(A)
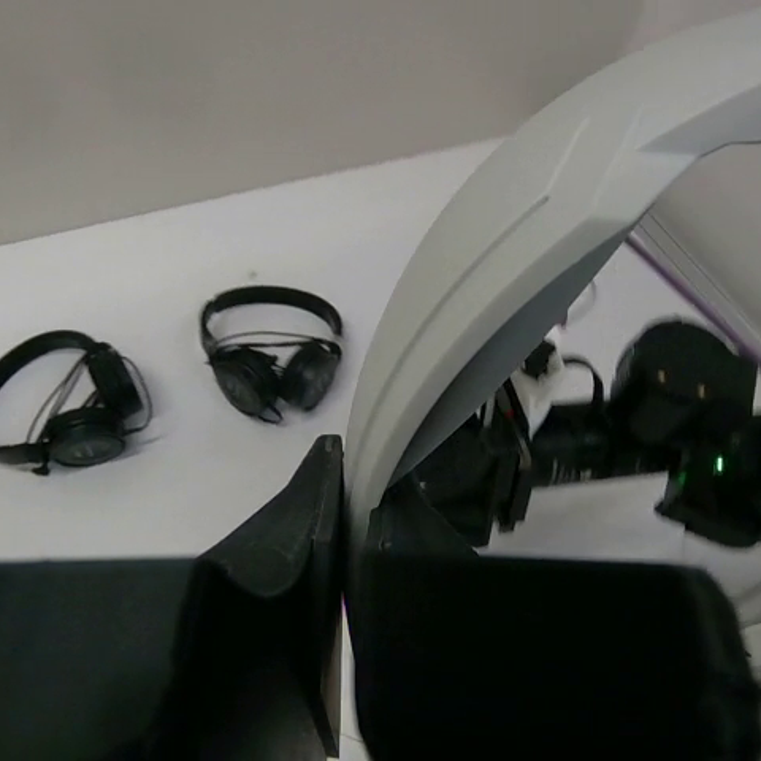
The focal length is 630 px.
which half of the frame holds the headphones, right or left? left
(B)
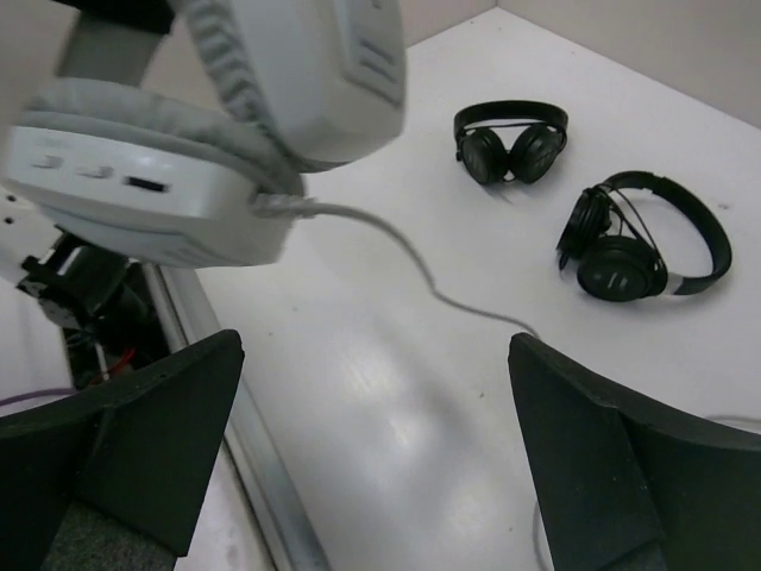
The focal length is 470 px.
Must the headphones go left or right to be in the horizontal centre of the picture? left
